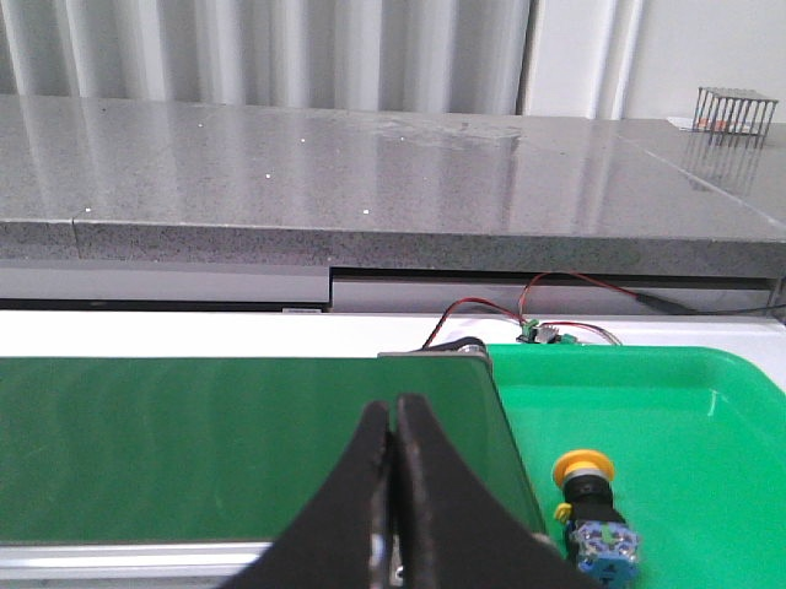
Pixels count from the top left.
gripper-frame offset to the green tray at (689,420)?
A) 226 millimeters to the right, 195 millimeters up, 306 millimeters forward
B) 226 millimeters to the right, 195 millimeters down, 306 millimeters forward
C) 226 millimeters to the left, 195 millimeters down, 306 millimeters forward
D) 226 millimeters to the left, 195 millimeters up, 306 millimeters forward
B) 226 millimeters to the right, 195 millimeters down, 306 millimeters forward
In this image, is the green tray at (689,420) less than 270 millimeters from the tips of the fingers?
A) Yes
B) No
B) No
